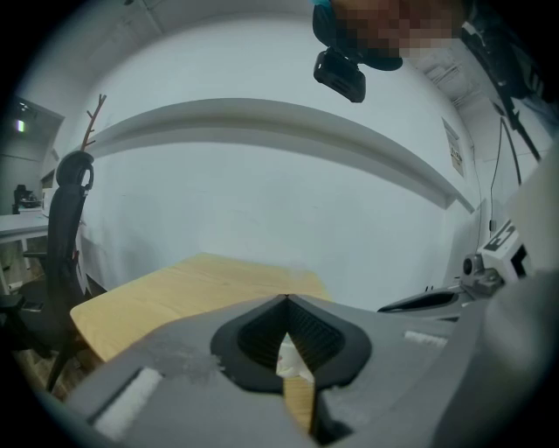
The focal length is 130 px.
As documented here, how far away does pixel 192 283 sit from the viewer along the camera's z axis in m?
0.342

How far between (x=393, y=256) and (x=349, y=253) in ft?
1.175

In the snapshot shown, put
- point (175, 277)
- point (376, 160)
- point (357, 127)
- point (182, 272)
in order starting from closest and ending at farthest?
point (175, 277) < point (182, 272) < point (357, 127) < point (376, 160)

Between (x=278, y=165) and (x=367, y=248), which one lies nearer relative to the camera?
(x=278, y=165)

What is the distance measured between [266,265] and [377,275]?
27.52 inches

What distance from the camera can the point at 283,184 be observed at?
2.002 feet

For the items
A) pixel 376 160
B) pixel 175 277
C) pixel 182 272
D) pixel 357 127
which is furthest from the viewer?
pixel 376 160

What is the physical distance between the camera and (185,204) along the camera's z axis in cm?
59.2

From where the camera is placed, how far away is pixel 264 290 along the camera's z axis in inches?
15.55

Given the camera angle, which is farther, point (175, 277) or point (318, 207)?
point (318, 207)

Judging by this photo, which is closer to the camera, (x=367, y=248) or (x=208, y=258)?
(x=208, y=258)

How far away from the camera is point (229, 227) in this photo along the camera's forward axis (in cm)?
61.8

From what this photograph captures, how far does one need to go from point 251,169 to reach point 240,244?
1.211ft

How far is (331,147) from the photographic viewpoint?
60.3cm

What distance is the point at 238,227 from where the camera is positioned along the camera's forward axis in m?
0.621

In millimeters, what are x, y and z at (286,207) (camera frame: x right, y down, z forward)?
(24, -85, 623)

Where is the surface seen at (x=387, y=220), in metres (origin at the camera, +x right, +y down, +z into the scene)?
(0.632, -0.029, 0.662)

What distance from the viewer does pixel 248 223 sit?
2.038 ft

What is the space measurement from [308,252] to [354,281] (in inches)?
14.00

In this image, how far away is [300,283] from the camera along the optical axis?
48.4 cm

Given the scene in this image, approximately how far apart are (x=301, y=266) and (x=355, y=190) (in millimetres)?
483

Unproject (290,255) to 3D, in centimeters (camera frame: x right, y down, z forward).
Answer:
(4.7, 14.7, 64.9)

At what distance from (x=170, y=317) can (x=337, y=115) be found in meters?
0.856
